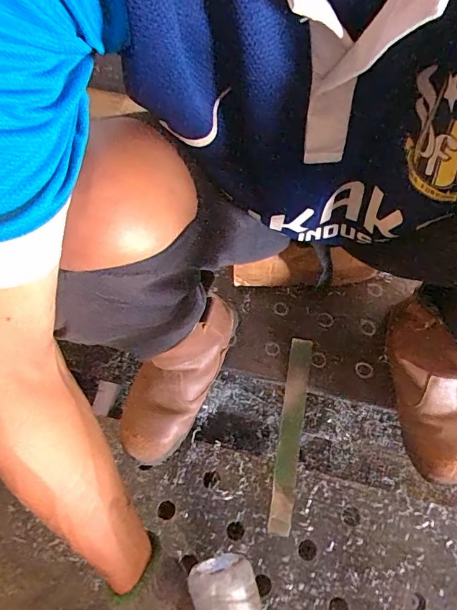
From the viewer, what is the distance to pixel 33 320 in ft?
0.802

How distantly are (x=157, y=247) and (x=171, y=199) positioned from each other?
0.032 metres

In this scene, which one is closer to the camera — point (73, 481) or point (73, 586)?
point (73, 481)

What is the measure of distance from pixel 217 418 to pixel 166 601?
603mm

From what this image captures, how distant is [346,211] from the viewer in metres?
0.359

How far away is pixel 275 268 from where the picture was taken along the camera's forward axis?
637 mm

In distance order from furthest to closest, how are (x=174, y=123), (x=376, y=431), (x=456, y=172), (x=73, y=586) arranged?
(x=376, y=431) > (x=73, y=586) > (x=174, y=123) > (x=456, y=172)

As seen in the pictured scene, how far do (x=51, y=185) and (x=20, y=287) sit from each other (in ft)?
0.186

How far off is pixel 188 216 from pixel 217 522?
476 millimetres

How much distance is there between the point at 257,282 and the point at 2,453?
474 millimetres

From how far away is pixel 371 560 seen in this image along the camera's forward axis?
561 millimetres

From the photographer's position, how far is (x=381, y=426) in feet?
3.125

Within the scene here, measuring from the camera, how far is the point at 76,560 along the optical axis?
23.45 inches

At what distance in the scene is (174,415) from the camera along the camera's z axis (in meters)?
0.600

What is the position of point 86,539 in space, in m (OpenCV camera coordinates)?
(-0.104, 0.173, 0.325)

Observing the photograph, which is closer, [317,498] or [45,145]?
[45,145]

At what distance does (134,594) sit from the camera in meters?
0.358

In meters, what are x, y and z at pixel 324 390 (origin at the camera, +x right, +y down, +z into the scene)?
(0.148, 0.132, 0.654)

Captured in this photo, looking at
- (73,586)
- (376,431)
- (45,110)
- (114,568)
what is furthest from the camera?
(376,431)

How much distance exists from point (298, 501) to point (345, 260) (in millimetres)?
360

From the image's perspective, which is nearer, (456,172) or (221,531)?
(456,172)

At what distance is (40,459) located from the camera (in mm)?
282

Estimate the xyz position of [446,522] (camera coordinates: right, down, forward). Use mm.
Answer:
(300, 298, 570)
